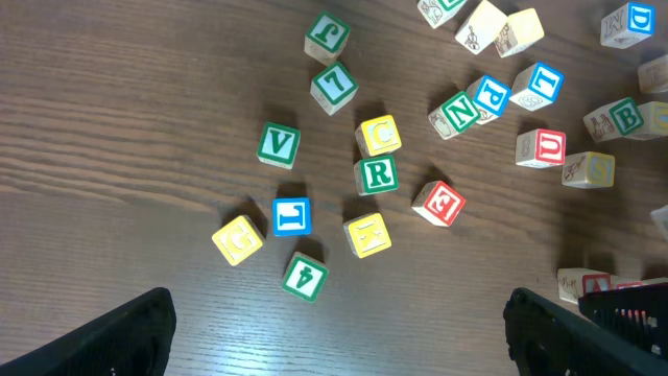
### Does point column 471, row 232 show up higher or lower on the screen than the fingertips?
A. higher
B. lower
A

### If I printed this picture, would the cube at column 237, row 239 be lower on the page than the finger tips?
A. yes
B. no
B

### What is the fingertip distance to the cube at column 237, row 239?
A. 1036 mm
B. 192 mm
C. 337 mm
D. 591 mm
B

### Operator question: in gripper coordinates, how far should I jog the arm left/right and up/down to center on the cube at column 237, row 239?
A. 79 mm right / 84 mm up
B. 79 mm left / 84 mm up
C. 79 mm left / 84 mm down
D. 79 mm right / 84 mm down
C

